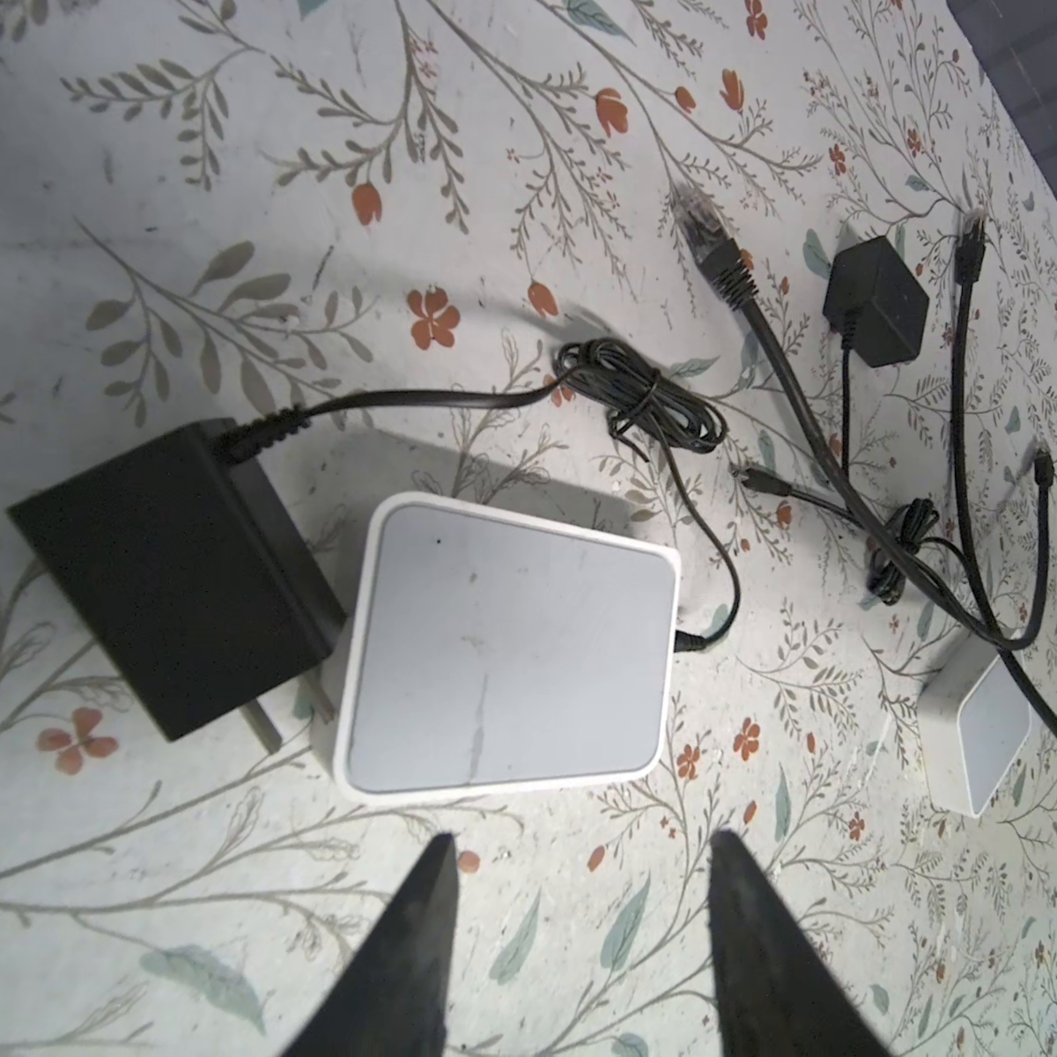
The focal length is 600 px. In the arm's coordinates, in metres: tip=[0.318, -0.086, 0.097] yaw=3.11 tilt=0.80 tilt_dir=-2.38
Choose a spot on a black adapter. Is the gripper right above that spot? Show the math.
Black adapter: at (166, 578)
Spot straight below the gripper: (422, 766)
Offset right in the picture ≈ -0.053 m
Offset up in the picture ≈ 0.042 m
Picture right, in the arm's axes = (cos(yaw), sin(yaw)) = (cos(3.11), sin(3.11)) = (-1.000, 0.032)
Picture up, in the arm's axes = (-sin(yaw), cos(yaw)) = (-0.032, -1.000)
Move = offset right × picture right + offset up × picture up = -0.053 × (-1.000, 0.032) + 0.042 × (-0.032, -1.000) = (0.052, -0.044) m
Target = tip + move = (0.318, -0.086) + (0.052, -0.044) = (0.370, -0.130) m
Length of the move = √(0.052² + (-0.044)²) = 0.068 m
Lined up (within 0.02 m)? 0.068 ≥ 0.02, so no
